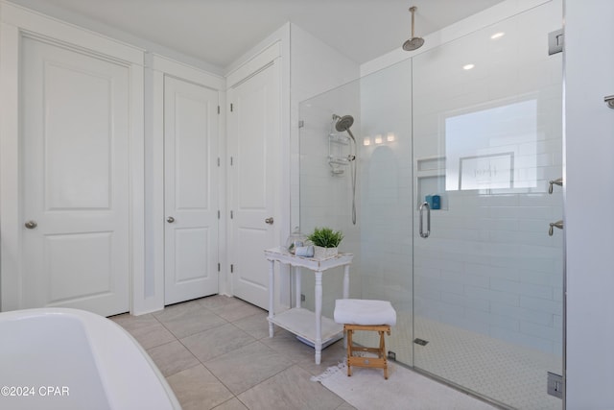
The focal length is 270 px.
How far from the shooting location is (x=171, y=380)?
5.03 ft

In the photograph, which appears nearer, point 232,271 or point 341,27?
point 341,27

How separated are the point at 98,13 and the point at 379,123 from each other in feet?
8.45

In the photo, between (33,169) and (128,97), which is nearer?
(33,169)

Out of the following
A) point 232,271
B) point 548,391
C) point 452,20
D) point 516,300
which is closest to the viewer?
point 548,391

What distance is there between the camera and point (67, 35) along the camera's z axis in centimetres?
215

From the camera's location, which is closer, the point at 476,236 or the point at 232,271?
the point at 476,236

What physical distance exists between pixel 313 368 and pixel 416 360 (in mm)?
657

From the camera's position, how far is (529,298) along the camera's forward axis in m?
1.80

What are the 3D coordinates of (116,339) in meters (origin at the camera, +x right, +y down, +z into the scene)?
(-0.67, 0.47, 0.94)

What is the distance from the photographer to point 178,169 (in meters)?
2.76

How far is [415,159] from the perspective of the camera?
2.16m

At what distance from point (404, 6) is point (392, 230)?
6.01ft

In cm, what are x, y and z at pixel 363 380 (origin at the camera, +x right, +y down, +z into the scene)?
(32, 101, 153)

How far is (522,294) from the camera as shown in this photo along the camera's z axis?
1.83 meters

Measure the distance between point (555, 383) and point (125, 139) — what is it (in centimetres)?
350

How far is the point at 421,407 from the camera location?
1.32m

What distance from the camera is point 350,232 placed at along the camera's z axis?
253cm

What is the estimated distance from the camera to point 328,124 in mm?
2562

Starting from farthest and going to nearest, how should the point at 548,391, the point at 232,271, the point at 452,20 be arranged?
the point at 232,271 > the point at 452,20 > the point at 548,391

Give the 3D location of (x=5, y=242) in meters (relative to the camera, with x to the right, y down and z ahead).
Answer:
(-2.17, 0.27, 1.91)

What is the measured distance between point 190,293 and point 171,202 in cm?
99

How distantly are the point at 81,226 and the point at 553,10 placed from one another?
3.79m
